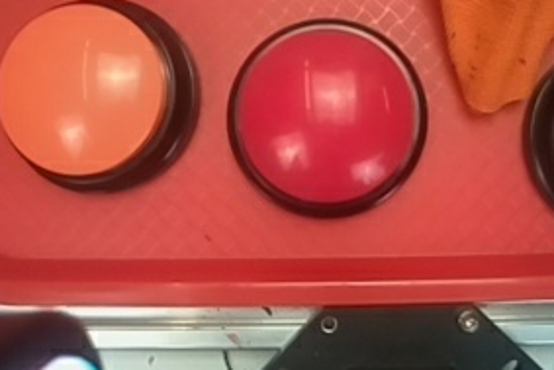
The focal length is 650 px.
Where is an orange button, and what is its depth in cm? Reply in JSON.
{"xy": [87, 92], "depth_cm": 26.3}
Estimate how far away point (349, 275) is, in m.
0.28
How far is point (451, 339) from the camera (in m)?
0.27
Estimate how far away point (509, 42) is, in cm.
26.2
